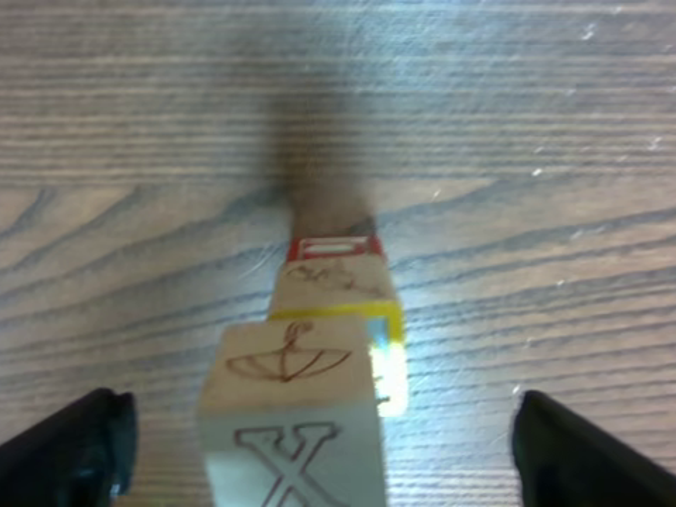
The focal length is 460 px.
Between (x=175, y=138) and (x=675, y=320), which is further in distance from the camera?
(x=675, y=320)

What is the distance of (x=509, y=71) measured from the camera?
0.142 m

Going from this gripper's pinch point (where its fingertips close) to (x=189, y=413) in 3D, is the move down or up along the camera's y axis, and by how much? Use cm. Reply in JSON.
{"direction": "down", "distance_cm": 3.0}

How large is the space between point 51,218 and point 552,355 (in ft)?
0.613

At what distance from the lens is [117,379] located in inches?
6.80

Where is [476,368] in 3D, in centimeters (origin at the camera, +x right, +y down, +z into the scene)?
(5.2, 4.3, 17.6)

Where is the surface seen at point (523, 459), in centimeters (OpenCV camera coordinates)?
(3.6, 4.1, 9.2)

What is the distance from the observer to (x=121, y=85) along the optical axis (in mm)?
138

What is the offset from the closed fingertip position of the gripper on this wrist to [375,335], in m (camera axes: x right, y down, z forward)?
(0.015, -0.017, 0.002)

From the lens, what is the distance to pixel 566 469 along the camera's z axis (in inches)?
3.01

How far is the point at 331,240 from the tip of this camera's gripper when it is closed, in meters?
0.068

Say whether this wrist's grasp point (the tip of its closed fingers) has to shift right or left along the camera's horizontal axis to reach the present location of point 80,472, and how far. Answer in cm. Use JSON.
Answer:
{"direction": "left", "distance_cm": 3.7}

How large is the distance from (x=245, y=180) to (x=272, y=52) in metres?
0.040

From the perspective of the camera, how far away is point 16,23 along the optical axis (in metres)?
0.131

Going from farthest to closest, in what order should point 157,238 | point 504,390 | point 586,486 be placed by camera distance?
point 504,390 > point 157,238 > point 586,486

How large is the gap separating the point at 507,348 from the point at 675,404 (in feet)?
0.235

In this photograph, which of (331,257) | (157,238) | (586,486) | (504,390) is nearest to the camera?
(586,486)

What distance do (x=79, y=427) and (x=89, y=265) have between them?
0.323 ft

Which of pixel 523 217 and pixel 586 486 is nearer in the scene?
pixel 586 486

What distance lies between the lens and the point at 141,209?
151 millimetres

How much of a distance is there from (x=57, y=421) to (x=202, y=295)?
0.300ft

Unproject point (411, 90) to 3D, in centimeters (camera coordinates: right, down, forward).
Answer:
(2.3, -5.0, 14.3)

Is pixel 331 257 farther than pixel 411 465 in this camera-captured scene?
No

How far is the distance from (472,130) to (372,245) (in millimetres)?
49

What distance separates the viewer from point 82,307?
162 mm

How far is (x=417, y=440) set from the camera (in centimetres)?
18.6

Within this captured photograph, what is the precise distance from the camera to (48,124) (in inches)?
5.58
